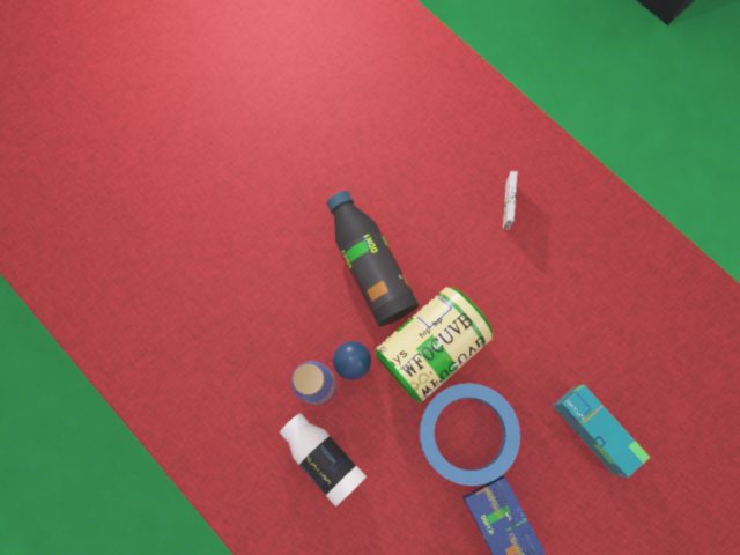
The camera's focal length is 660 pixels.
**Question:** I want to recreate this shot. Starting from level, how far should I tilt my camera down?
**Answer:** about 76°

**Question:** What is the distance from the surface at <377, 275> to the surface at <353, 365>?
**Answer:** about 10 cm

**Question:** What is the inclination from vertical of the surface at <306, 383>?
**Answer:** about 90°

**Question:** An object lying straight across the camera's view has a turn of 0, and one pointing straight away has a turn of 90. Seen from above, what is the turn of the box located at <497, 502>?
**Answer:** about 63°

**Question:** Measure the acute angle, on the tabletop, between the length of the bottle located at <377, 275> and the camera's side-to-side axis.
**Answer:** about 63°

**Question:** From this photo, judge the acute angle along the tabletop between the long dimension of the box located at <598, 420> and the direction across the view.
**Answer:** about 51°

